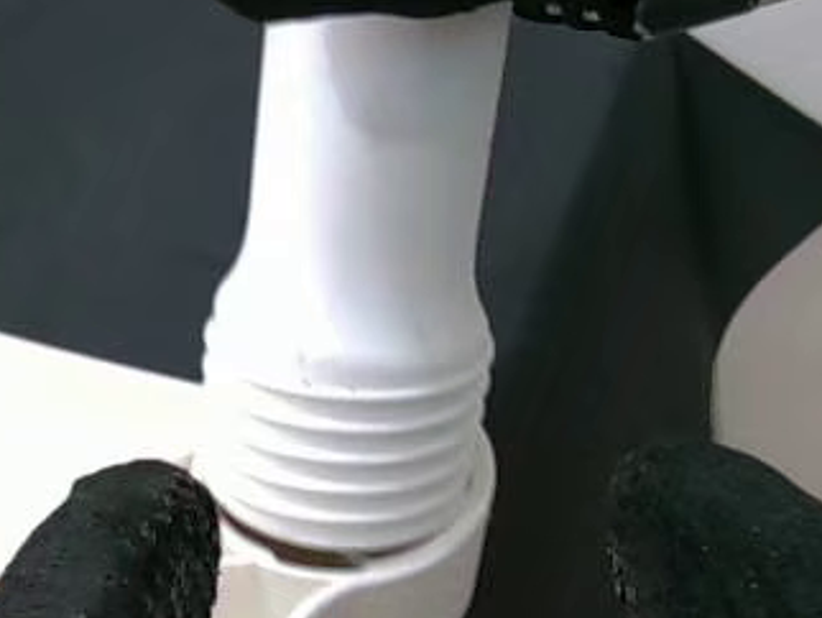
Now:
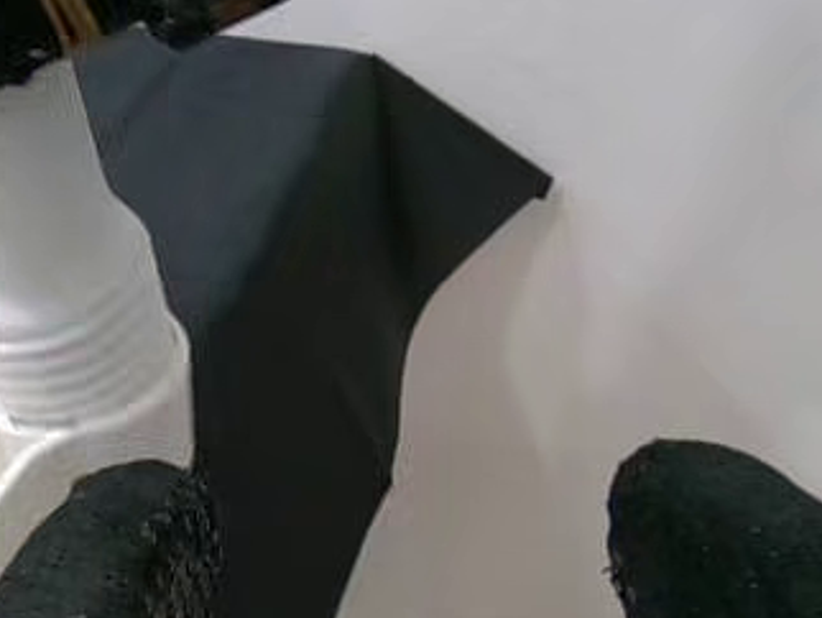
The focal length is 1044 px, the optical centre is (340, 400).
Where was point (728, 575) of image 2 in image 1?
on the gripper
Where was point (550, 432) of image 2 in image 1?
hidden
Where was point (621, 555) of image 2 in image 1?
on the gripper
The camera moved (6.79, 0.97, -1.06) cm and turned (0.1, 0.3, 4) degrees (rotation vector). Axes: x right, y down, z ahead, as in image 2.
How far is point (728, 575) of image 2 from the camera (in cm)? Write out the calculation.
In image 1: it moves with the camera, so can't triangulate
Estimated depth ≈ 7.8 cm
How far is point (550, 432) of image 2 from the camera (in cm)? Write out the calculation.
In image 1: hidden, so can't triangulate
Estimated depth ≈ 61.6 cm
